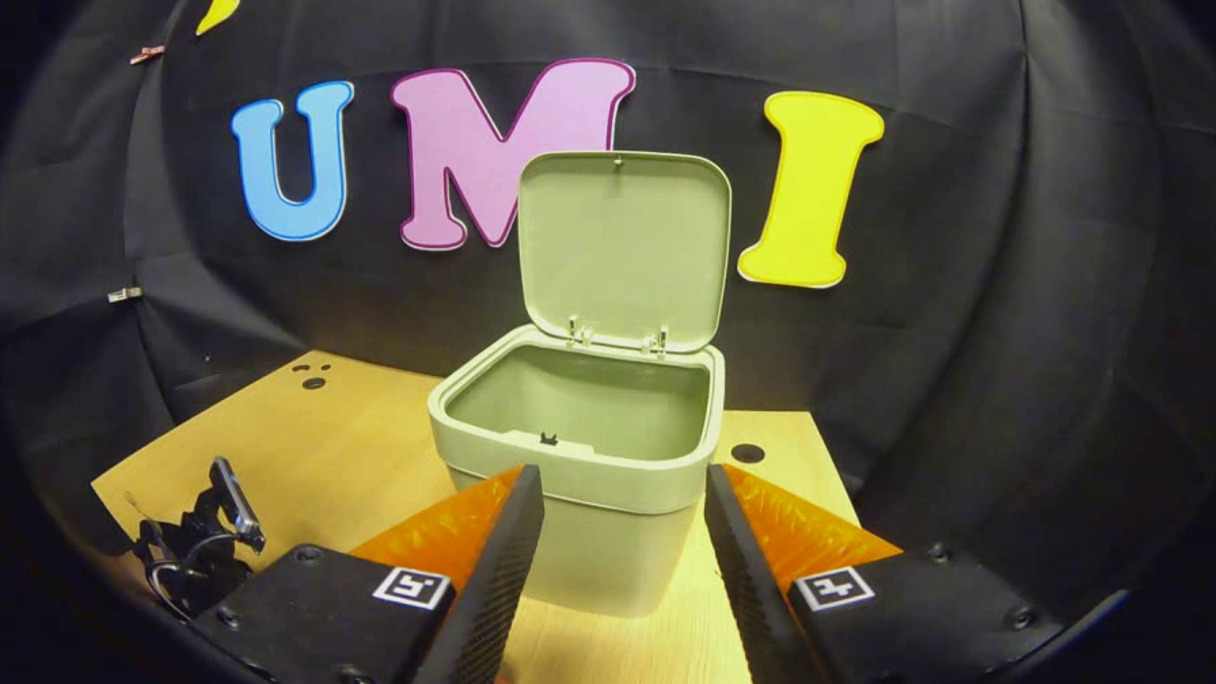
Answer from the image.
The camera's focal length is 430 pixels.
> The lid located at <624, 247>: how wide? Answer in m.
Approximately 0.20 m.
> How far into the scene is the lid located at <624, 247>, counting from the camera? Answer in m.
0.38 m.
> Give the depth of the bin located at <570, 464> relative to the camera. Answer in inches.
About 9 in.
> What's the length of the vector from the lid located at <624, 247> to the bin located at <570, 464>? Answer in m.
approx 0.22 m
